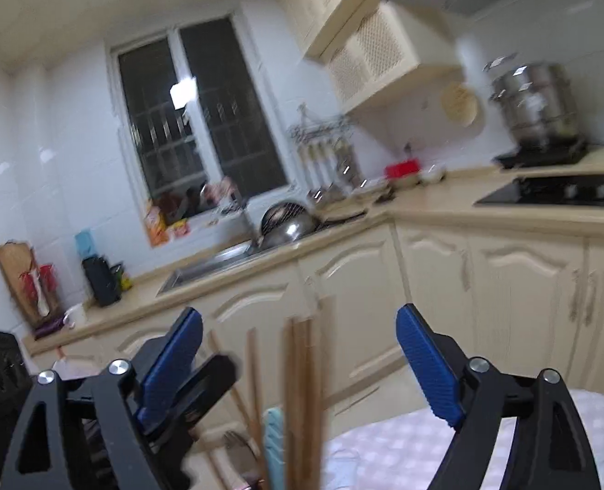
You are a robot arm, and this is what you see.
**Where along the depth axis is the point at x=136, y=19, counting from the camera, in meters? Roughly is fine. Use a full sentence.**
In this image, the depth of the point at x=136, y=19 is roughly 1.17 m.

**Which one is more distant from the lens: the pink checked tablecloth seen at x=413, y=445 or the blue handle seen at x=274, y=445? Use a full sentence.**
When the pink checked tablecloth seen at x=413, y=445 and the blue handle seen at x=274, y=445 are compared by camera distance, the farther is the pink checked tablecloth.

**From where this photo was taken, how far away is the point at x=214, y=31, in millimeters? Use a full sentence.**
Looking through the camera, the point at x=214, y=31 is about 1411 mm away.

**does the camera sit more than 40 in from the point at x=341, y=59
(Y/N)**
Y

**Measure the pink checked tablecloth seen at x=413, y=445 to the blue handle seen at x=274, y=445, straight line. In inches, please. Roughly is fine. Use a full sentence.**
The estimated distance from the blue handle seen at x=274, y=445 to the pink checked tablecloth seen at x=413, y=445 is 8 in.

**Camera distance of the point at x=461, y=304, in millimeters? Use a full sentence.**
The distance from the camera to the point at x=461, y=304 is 880 mm.

